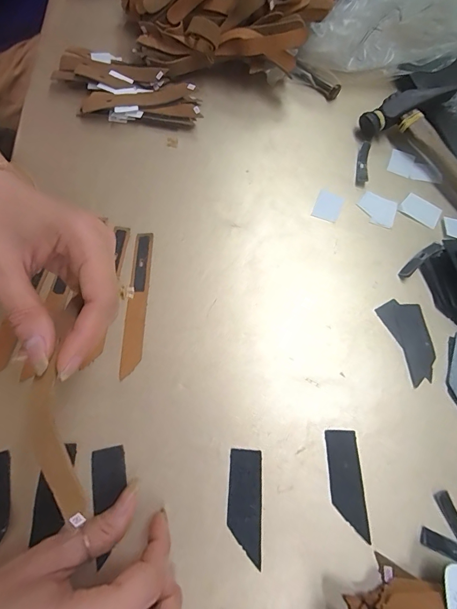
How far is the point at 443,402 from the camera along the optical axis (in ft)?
0.971

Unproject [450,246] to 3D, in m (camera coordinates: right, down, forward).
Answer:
(0.193, -0.054, 0.313)

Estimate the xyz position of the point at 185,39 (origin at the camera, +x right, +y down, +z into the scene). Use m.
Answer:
(-0.048, -0.297, 0.347)

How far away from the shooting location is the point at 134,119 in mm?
350

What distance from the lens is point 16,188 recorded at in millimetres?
188

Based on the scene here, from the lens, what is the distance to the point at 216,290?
1.012 feet

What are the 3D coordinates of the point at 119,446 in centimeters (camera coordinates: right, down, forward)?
(-8.0, 10.0, 26.8)

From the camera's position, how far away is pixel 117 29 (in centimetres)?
40.3

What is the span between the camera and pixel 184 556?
0.838 feet

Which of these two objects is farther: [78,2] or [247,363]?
[78,2]

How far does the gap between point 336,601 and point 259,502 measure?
0.068 meters

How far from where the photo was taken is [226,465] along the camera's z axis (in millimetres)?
271

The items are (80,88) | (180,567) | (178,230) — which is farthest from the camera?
(80,88)

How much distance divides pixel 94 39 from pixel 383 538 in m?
0.587

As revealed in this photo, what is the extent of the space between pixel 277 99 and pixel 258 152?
81mm

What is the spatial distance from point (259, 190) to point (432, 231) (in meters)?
0.170

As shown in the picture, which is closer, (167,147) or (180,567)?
(180,567)

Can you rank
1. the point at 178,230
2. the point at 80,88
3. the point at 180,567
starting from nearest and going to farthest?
the point at 180,567 < the point at 178,230 < the point at 80,88

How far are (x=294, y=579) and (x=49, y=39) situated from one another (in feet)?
1.976

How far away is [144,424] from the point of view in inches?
10.80

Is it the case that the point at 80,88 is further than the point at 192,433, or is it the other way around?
the point at 80,88

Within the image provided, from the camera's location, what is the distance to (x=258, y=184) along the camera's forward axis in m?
0.345

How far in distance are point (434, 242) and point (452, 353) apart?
0.332 ft
